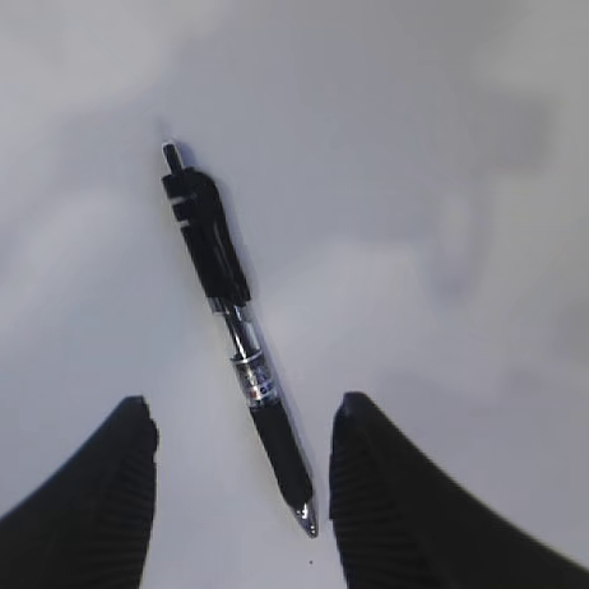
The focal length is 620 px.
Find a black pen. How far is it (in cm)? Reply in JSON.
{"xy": [190, 190], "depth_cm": 20.4}
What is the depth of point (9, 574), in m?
0.065
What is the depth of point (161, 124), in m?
0.207
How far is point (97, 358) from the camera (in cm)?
21.9
